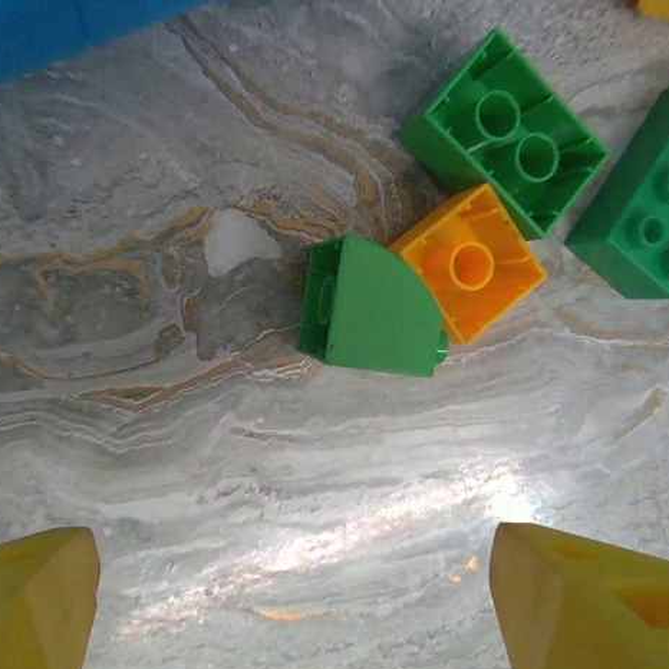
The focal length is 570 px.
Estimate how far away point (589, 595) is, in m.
0.07
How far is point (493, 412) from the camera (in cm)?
18.0
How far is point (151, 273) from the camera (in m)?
0.16
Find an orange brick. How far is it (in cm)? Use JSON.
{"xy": [467, 250], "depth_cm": 15.4}
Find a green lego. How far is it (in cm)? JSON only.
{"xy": [498, 128], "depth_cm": 15.4}
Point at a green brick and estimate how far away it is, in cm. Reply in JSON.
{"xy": [371, 312], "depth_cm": 13.6}
